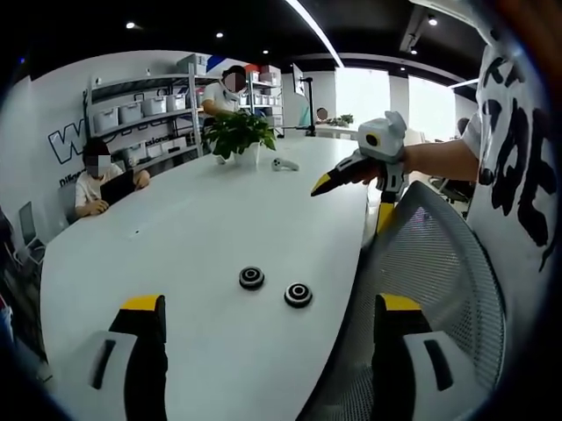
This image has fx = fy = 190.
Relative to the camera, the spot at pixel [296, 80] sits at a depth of 1.64 meters.
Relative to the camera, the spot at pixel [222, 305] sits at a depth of 0.27 meters.
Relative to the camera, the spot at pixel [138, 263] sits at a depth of 0.35 meters.
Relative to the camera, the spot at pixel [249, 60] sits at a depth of 3.26 meters.
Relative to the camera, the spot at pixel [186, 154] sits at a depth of 2.60 meters.
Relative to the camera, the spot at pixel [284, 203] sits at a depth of 0.57 meters.
